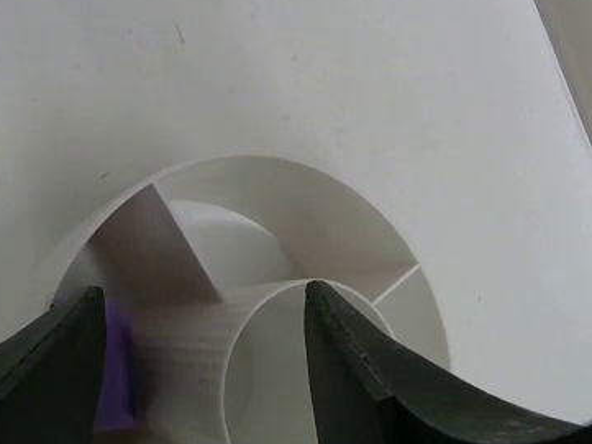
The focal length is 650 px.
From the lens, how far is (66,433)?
0.11m

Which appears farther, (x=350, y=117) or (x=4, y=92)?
(x=350, y=117)

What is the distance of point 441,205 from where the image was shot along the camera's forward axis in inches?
15.04

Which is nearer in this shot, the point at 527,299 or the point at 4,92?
the point at 4,92

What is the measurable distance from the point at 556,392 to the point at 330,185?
0.26 metres

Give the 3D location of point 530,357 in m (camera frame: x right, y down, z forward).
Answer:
(0.138, 0.081, 0.400)

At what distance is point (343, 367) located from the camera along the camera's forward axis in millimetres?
98

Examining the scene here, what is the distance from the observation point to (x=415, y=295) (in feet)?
0.79

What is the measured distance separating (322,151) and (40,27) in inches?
5.95

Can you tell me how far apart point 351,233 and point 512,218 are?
203mm

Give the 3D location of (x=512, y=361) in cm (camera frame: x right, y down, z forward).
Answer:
(12.5, 8.1, 39.2)

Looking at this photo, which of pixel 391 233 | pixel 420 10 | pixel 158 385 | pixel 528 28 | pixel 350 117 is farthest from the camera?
pixel 528 28

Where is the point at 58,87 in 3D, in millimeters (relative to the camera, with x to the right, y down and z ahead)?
(-103, -58, 271)

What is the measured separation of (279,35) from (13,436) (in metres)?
0.29

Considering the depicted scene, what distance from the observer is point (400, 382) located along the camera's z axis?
0.293 feet

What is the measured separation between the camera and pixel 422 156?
0.38 metres

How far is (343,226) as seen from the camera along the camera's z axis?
0.24 metres

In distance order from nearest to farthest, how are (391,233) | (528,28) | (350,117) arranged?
1. (391,233)
2. (350,117)
3. (528,28)

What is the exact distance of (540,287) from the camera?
1.362ft

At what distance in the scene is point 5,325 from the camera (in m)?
0.24

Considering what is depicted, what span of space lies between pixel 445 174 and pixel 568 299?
0.12 m

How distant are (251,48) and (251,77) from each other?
0.02 metres

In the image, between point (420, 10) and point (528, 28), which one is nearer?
point (420, 10)
